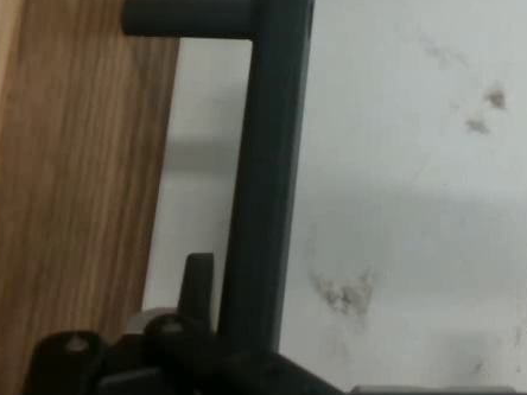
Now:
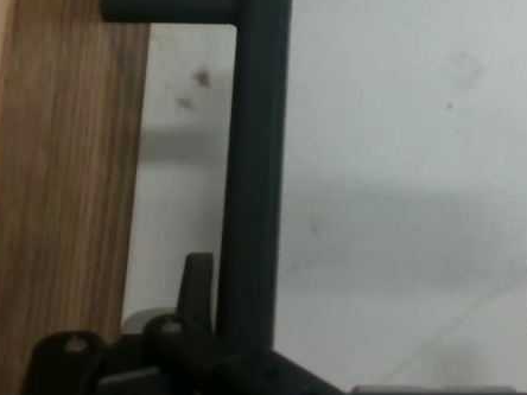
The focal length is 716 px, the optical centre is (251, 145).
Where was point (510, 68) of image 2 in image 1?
out of view
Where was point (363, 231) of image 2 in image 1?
out of view
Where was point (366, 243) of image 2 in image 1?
out of view
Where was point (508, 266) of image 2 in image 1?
out of view
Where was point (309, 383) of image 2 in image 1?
on the gripper
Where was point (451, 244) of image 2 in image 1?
out of view
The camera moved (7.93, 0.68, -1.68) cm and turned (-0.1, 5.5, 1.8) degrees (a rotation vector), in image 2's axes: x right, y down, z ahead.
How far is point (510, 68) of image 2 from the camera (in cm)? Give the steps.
In image 1: out of view, so can't triangulate
Depth ≈ 26.2 cm
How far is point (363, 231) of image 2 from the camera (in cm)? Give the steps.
In image 1: out of view, so can't triangulate
Depth ≈ 25.5 cm
